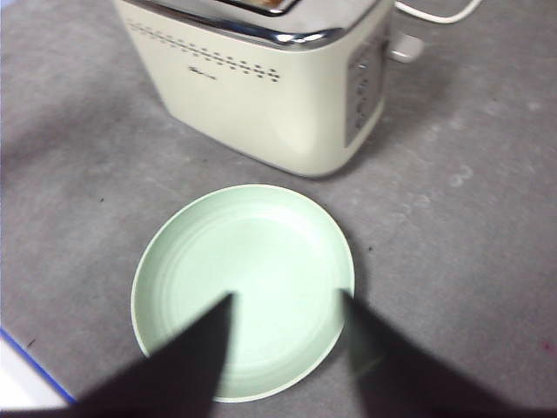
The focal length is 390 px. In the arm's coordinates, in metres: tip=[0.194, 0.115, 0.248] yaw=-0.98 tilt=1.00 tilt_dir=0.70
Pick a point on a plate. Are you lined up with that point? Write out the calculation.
Plate: at (262, 243)
Spot straight below the gripper: (332, 414)
Offset right in the picture ~ -0.059 m
Offset up in the picture ~ 0.149 m
Picture right, in the arm's axes = (cos(yaw), sin(yaw)) = (cos(-0.98), sin(-0.98)) = (0.557, -0.830)
Picture up, in the arm's axes = (-sin(yaw), cos(yaw)) = (0.830, 0.557)
Move = offset right * picture right + offset up * picture up = -0.059 * (0.557, -0.830) + 0.149 * (0.830, 0.557) = (0.091, 0.132) m
Goal = tip + move = (0.194, 0.115) + (0.091, 0.132) = (0.285, 0.247) m
Length of the move = sqrt(0.091**2 + 0.132**2) = 0.160 m
Lined up (within 0.02 m)? 0.160 >= 0.02, so no
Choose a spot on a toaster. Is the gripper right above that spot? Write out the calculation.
Toaster: at (277, 78)
Spot straight below the gripper: (332, 414)
Offset right in the picture ~ -0.020 m
Offset up in the picture ~ 0.212 m
Picture right, in the arm's axes = (cos(yaw), sin(yaw)) = (cos(-0.98), sin(-0.98)) = (0.557, -0.830)
Picture up, in the arm's axes = (-sin(yaw), cos(yaw)) = (0.830, 0.557)
Move = offset right * picture right + offset up * picture up = -0.020 * (0.557, -0.830) + 0.212 * (0.830, 0.557) = (0.165, 0.135) m
Goal = tip + move = (0.194, 0.115) + (0.165, 0.135) = (0.359, 0.250) m
Length of the move = sqrt(0.165**2 + 0.135**2) = 0.213 m
Lined up (within 0.02 m)? 0.213 >= 0.02, so no
